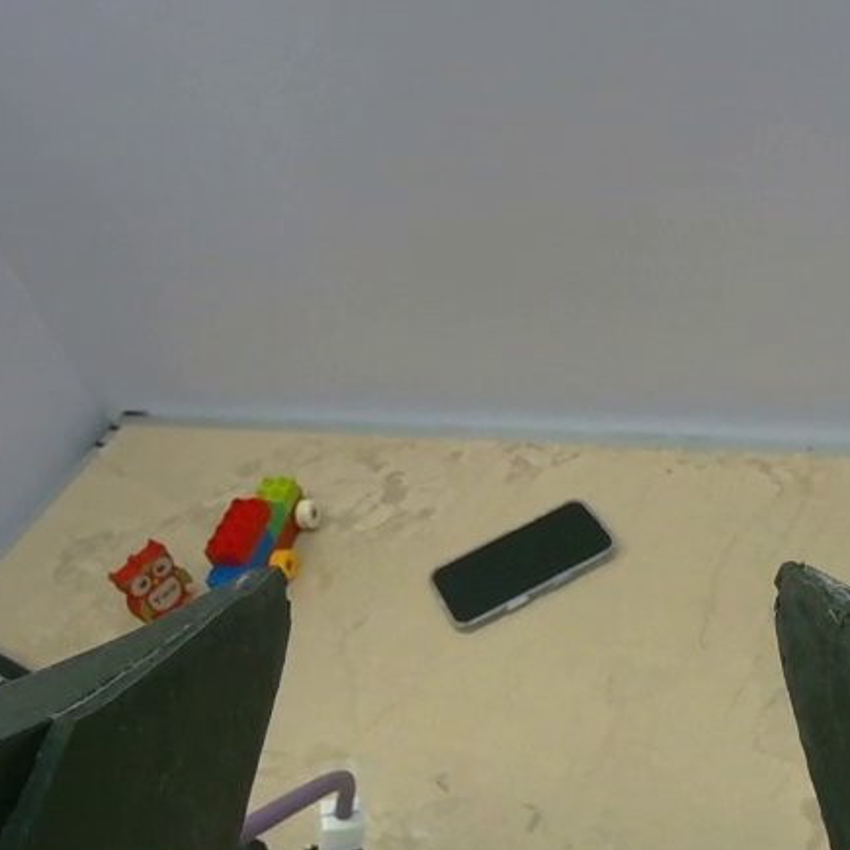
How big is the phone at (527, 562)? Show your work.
Actual size ≈ 14.8 cm
Endpoints: (443, 605), (602, 525)
Size in pixels = √((602 - 443)² + (605 - 525)²) = 178 px
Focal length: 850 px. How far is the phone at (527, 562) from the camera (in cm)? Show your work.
Depth = focal length · actual size / size in pixels = 850 · 14.8 / 178 = 70.7 cm
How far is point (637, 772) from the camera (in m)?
0.563
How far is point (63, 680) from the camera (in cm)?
9.2
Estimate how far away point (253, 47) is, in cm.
65.9
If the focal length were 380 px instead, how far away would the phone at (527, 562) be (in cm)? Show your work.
Depth = focal length · actual size / size in pixels = 380 · 14.8 / 178 = 31.6 cm
